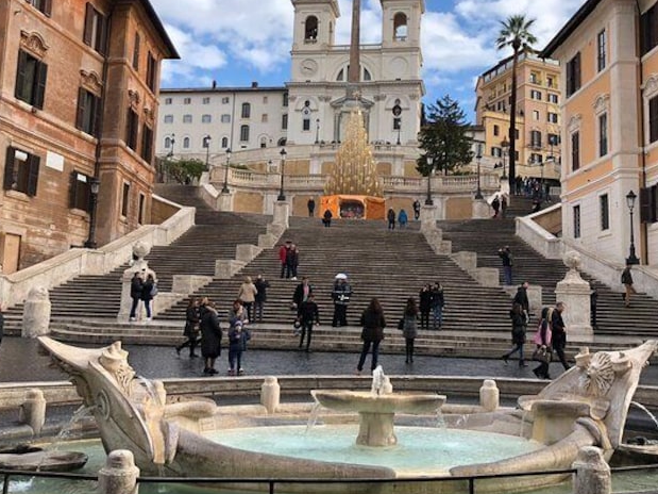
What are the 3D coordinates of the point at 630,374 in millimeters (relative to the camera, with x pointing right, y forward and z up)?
(3642, 8340, -1531)

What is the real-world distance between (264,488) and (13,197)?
24.3m

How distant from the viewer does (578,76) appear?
3518 centimetres

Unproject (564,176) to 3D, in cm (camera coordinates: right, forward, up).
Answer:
(1261, 3676, 378)

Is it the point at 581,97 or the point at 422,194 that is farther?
the point at 422,194

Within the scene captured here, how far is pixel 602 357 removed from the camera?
8538mm

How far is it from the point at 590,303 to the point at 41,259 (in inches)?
841

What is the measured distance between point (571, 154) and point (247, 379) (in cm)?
2876

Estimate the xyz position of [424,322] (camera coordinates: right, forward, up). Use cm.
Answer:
(293, 2125, -228)

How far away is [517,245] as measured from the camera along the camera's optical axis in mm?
34061

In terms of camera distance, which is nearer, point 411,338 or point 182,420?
point 182,420

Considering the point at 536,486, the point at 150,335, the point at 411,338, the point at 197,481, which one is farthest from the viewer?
the point at 150,335

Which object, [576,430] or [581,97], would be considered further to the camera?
[581,97]

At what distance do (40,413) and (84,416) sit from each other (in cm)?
62

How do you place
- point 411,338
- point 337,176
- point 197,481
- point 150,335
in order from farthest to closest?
point 337,176 > point 150,335 > point 411,338 > point 197,481

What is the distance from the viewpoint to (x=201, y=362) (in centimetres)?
1558

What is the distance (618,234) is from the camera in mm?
29497

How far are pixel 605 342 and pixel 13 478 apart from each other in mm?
15389

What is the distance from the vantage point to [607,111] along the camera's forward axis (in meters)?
31.1

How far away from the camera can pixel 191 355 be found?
1619 centimetres

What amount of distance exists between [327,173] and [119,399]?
184 feet

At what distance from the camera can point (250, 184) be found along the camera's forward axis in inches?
2227

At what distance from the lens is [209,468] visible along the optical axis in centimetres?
686
